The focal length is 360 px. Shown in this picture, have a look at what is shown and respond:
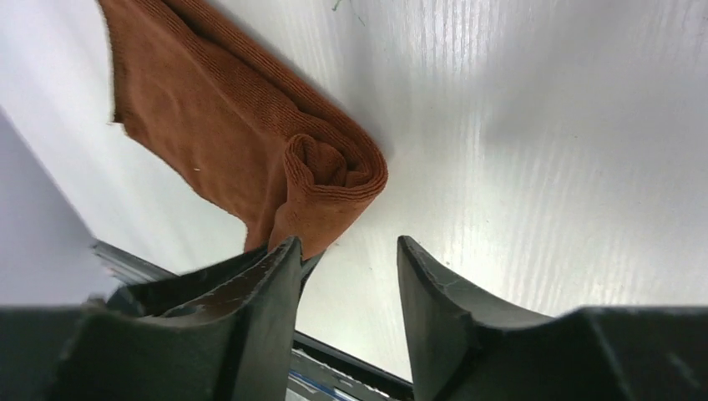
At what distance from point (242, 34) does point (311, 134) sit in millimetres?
69

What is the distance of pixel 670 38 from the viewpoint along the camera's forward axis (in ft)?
0.371

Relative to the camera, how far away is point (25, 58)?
1.242ft

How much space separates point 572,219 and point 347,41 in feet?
0.434

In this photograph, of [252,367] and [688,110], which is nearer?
[252,367]

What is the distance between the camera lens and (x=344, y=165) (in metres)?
0.199

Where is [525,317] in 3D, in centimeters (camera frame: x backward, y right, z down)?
(-6.8, 3.3, 2.2)

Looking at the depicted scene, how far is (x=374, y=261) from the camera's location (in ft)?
0.835

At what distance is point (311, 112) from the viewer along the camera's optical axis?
202mm

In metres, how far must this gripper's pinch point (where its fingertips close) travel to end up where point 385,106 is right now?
0.074

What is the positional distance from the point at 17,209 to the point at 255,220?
56.9 cm

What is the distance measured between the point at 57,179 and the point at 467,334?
0.710m

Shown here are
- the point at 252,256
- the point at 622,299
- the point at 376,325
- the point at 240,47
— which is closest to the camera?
the point at 622,299

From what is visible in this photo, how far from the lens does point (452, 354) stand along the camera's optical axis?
7.5 centimetres

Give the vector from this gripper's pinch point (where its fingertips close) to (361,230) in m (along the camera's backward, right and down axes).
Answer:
(-0.094, 0.008, 0.002)

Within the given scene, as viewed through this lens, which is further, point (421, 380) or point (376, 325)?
point (376, 325)

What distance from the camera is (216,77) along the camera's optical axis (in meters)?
0.216

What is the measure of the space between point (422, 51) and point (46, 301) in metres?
0.800

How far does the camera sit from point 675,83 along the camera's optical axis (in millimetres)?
118

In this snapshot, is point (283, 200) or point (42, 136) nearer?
point (283, 200)

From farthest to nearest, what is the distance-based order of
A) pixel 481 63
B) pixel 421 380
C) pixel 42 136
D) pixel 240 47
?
pixel 42 136
pixel 240 47
pixel 481 63
pixel 421 380

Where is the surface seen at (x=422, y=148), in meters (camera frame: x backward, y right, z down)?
(-0.183, 0.036, -0.027)

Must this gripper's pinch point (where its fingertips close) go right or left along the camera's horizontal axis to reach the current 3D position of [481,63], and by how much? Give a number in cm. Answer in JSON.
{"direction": "right", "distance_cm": 5.4}

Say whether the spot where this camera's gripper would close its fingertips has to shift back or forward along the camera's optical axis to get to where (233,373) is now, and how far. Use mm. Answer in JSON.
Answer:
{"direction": "back", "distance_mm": 79}

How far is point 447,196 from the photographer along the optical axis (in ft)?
0.625

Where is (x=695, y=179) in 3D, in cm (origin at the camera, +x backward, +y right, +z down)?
(-12.9, 12.4, -0.8)

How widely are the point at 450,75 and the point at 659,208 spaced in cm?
9.8
